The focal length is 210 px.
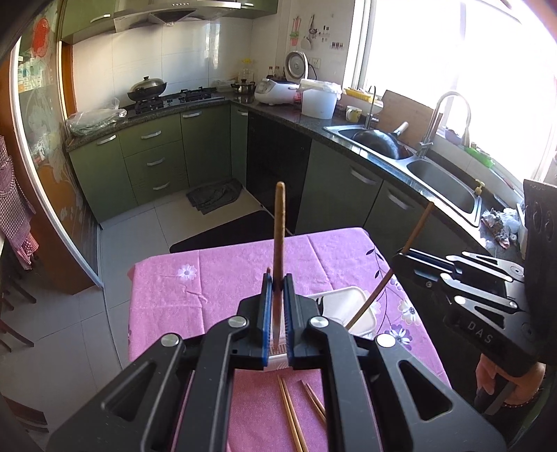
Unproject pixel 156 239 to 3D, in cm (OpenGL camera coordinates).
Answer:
(-87.5, -8.3, -139.7)

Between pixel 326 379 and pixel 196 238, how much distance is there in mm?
1501

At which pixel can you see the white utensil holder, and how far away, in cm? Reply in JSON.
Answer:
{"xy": [348, 296], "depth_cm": 25.3}

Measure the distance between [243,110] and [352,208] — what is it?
100.7 cm

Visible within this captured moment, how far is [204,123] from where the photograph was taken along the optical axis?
56.12 inches

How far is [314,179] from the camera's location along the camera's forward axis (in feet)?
3.44

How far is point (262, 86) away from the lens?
3.921 feet

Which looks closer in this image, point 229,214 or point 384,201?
point 384,201

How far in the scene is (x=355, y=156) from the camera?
782 millimetres

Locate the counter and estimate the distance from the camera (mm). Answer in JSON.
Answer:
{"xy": [278, 123], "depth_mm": 1089}

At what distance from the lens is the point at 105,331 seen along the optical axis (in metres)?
0.84

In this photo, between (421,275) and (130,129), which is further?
(130,129)

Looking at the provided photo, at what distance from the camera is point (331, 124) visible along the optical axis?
1035 mm

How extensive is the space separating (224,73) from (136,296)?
2.12 metres

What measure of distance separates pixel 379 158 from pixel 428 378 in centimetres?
87.1

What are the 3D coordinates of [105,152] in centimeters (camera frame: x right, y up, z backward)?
(-117.5, 52.6, -105.2)

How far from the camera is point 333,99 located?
1042 mm

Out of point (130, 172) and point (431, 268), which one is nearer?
point (431, 268)

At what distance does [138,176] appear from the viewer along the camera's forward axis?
1351mm
